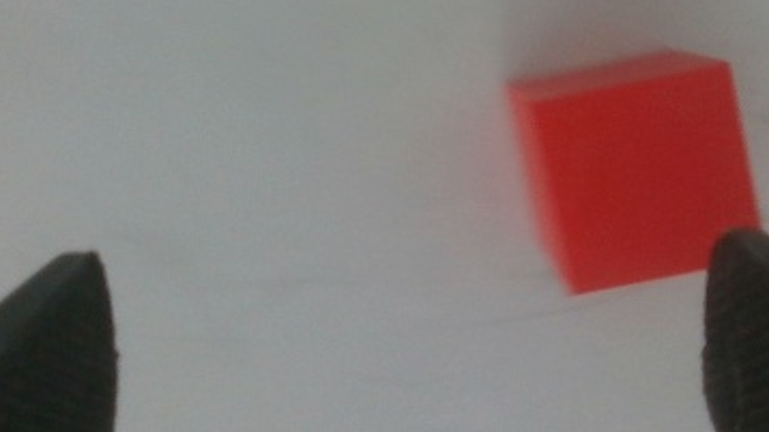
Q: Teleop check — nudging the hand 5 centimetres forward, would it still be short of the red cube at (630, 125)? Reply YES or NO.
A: YES.
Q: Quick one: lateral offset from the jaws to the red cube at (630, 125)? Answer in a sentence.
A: Laterally, the red cube at (630, 125) lies away from the gripper tips by 5.3 centimetres to the right.
